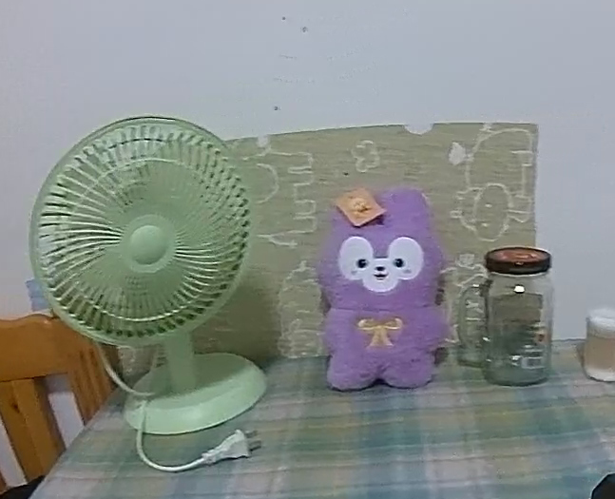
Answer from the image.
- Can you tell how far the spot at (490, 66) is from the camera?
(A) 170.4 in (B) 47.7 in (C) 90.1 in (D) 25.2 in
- D
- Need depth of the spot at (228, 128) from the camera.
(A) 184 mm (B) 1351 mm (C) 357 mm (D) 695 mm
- D
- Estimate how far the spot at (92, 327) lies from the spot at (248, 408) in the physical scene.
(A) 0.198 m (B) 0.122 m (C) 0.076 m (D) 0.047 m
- A
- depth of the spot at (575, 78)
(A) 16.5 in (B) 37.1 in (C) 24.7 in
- C
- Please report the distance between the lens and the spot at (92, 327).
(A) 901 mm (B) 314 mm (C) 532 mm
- C
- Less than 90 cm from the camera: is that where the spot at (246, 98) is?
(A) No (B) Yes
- B
